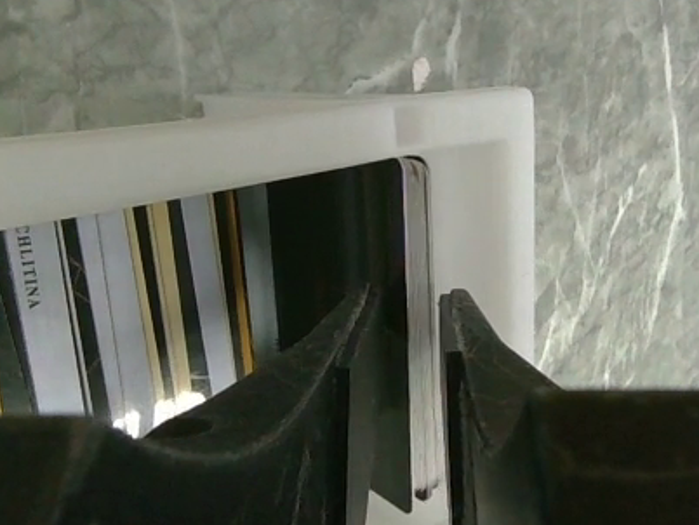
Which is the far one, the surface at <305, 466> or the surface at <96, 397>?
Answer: The surface at <96, 397> is deeper.
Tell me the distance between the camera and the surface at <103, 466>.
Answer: The depth is 44 millimeters.
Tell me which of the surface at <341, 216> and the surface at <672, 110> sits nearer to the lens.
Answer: Closer: the surface at <341, 216>
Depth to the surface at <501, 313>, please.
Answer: Close to 154 millimeters.
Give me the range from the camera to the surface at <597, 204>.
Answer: It's 292 millimeters away.
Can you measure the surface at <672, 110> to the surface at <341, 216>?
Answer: Around 235 millimeters.
